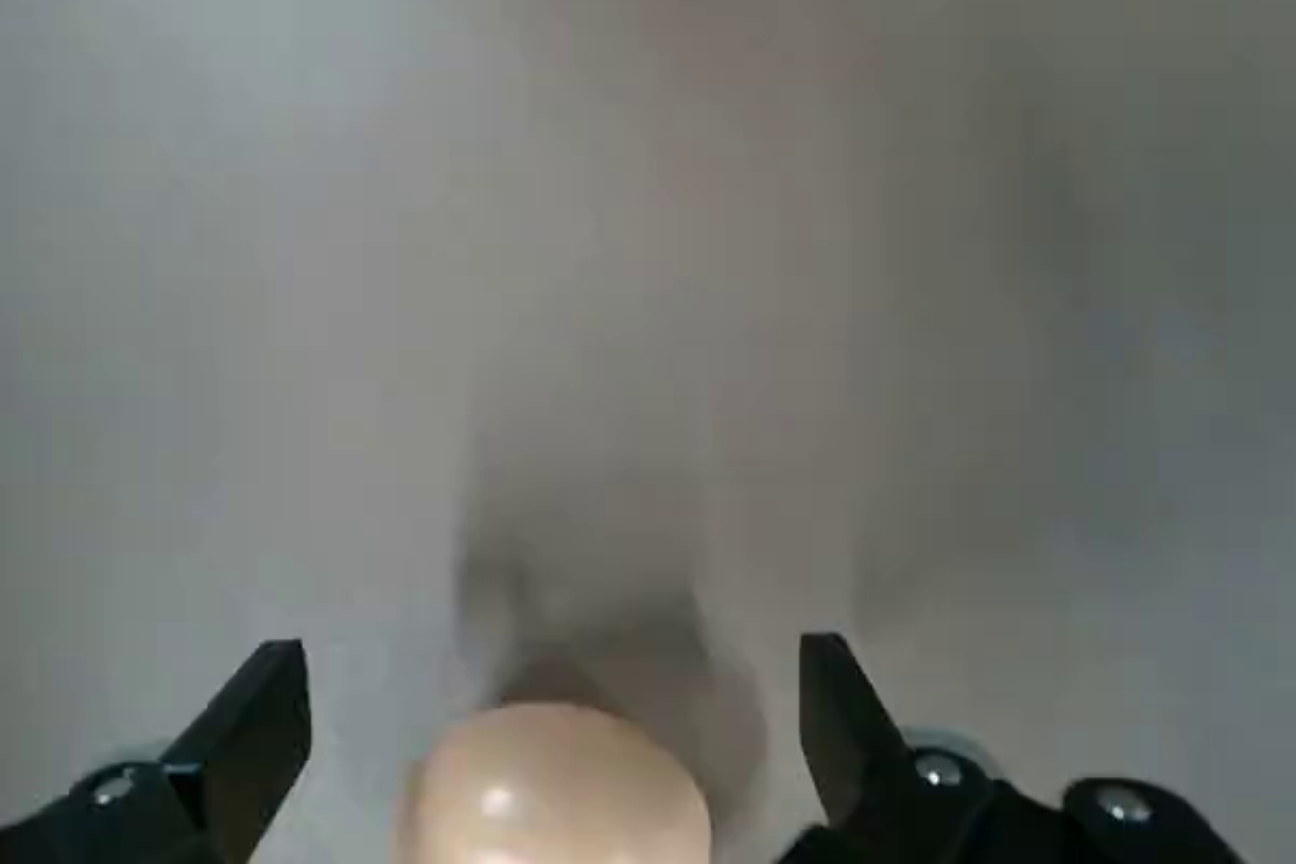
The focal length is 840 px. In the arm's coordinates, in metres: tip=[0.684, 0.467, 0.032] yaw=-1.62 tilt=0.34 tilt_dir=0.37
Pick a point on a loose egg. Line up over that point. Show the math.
Loose egg: pixel (549, 787)
Spot straight below the gripper: (580, 628)
Gap right in the image: about -0.001 m
Gap up in the image: about -0.022 m
Image right, in the arm's axes = (cos(yaw), sin(yaw)) = (cos(-1.62), sin(-1.62)) = (-0.049, -0.999)
Image up, in the arm's axes = (-sin(yaw), cos(yaw)) = (0.999, -0.049)
Move = gap right * image right + gap up * image up = -0.001 * (-0.049, -0.999) + (-0.022) * (0.999, -0.049) = (-0.022, 0.002) m
New position = tip + move = (0.684, 0.467) + (-0.022, 0.002) = (0.662, 0.469) m
Length of the move = sqrt((-0.022)^2 + 0.002^2) = 0.022 m
Lined up before the move (within 0.02 m)? 0.022 >= 0.02, so no
